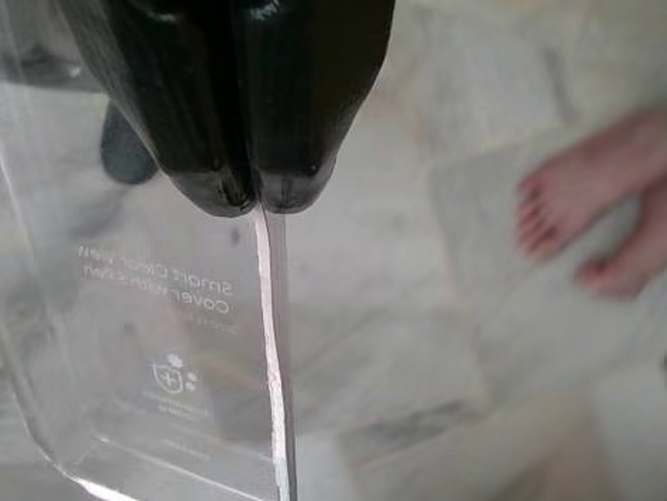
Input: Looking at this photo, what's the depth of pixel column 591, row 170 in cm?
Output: Around 67.1 cm.
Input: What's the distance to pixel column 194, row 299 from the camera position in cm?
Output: Around 14.0 cm.
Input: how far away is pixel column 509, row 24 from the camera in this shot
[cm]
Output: Around 67.7 cm.
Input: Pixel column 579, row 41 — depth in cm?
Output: Around 70.9 cm.
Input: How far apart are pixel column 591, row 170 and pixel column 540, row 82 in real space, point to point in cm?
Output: Around 12.3 cm.
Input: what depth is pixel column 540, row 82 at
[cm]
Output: Around 69.3 cm.
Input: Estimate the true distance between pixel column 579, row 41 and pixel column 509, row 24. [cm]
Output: Around 10.1 cm.
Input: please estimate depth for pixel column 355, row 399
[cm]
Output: Around 71.5 cm.
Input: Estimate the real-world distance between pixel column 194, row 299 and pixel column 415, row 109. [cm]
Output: Around 56.4 cm.
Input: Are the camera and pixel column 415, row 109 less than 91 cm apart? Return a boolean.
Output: True
